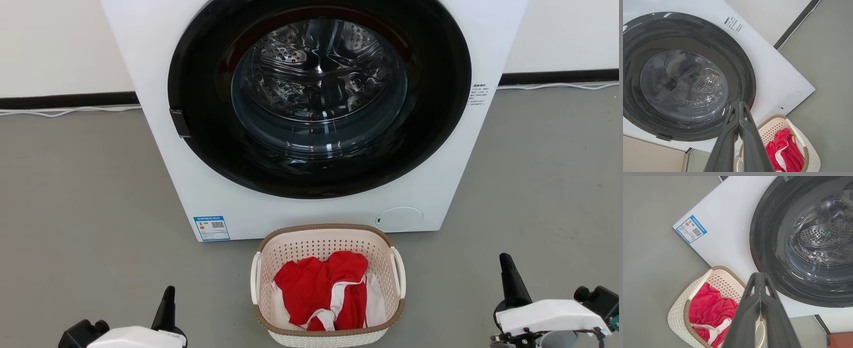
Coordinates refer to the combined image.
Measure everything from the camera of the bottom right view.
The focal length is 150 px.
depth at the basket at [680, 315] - 16 inches
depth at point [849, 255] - 16 inches
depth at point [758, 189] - 15 inches
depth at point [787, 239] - 17 inches
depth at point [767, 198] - 14 inches
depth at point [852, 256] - 16 inches
